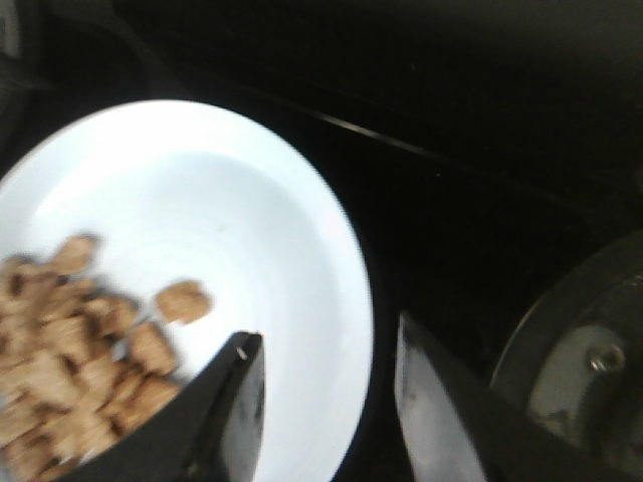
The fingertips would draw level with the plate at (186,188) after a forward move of 0.114m.
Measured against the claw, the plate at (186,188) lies left.
